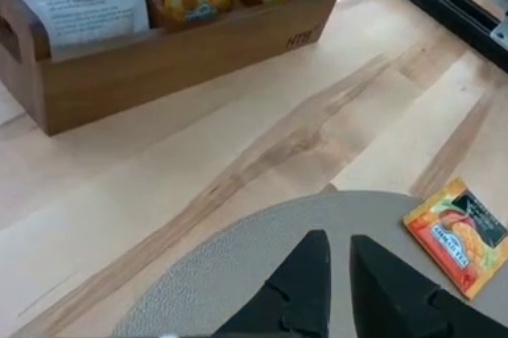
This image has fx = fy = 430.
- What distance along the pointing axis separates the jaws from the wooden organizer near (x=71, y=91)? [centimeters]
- 12.8 cm
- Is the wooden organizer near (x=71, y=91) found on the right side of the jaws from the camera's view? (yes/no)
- no
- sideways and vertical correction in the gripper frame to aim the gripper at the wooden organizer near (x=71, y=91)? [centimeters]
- left by 13.4 cm; up by 2.1 cm
